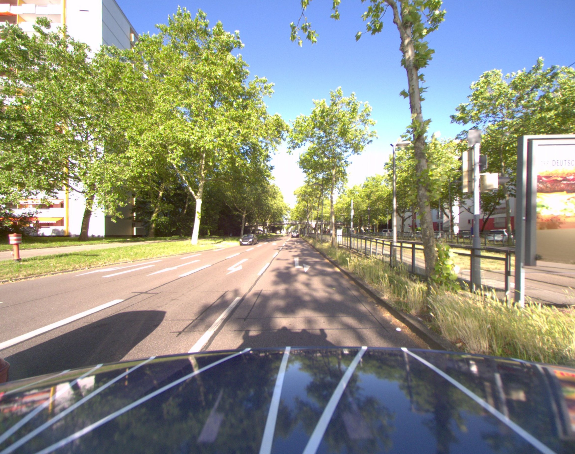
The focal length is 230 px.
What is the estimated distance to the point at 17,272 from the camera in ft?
28.7

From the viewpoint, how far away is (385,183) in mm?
48953

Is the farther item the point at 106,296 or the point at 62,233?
the point at 62,233

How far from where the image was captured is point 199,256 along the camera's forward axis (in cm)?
1674

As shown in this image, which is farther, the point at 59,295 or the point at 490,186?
the point at 59,295

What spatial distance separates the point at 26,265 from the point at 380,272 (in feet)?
47.7

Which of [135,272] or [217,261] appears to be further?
[217,261]

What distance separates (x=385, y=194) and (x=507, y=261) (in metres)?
39.2

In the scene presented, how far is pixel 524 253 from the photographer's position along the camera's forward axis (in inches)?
125

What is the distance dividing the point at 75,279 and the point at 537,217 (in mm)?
13475

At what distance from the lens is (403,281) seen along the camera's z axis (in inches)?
239

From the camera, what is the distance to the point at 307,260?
12.7 m

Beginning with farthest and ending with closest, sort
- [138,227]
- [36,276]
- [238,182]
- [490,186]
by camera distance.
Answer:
[138,227], [238,182], [36,276], [490,186]

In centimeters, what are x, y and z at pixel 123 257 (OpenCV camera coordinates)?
(-988, 186, 1350)

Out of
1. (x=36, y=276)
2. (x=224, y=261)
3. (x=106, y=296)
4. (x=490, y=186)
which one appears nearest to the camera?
(x=490, y=186)

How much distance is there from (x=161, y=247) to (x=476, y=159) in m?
20.6

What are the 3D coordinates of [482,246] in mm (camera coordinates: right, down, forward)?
(4635, 480, 5363)

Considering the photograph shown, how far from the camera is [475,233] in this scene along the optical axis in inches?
219

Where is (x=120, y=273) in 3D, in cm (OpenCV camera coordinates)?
(-754, 209, 1007)

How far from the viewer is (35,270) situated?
9.27 metres

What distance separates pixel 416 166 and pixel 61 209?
4700 cm

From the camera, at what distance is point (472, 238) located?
5.60 meters

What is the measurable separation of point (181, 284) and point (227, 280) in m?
1.53
